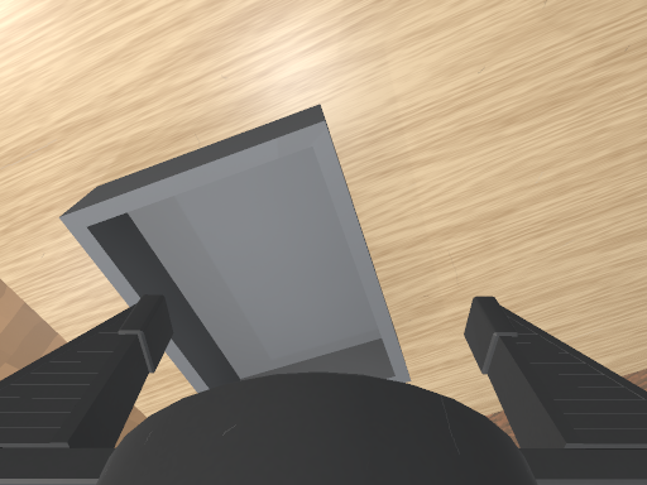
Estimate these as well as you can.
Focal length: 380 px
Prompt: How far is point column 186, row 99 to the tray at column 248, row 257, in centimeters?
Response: 7.6 cm

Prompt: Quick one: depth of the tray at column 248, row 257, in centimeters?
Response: 18.7 cm

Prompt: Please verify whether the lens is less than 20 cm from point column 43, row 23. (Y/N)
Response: Y

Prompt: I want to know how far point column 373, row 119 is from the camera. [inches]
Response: 6.3 in

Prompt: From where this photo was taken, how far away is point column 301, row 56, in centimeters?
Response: 14.6 cm

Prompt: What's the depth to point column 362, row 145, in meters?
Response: 0.165 m

